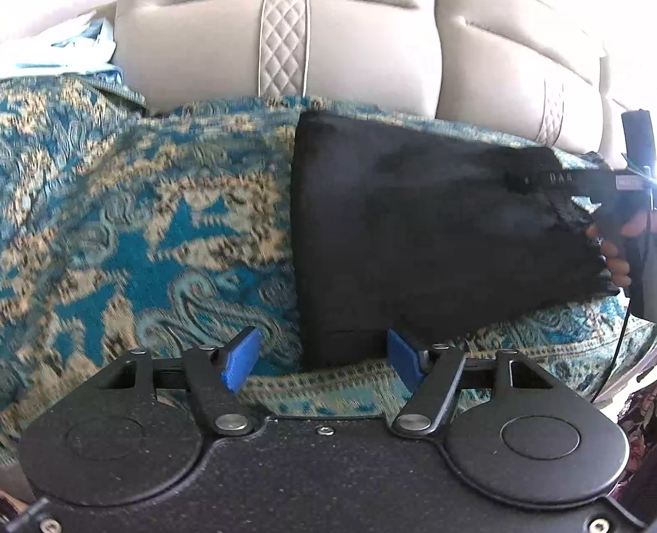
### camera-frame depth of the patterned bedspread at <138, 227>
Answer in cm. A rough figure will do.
Roughly 22 centimeters.

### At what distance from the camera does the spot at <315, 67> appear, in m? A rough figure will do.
Roughly 0.47 meters.

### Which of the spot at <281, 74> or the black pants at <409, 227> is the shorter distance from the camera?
The black pants at <409, 227>.

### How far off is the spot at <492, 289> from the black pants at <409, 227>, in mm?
Roughly 78 millimeters.

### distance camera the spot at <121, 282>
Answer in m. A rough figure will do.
Roughly 0.18 meters.

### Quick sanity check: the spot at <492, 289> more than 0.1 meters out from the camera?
Yes.

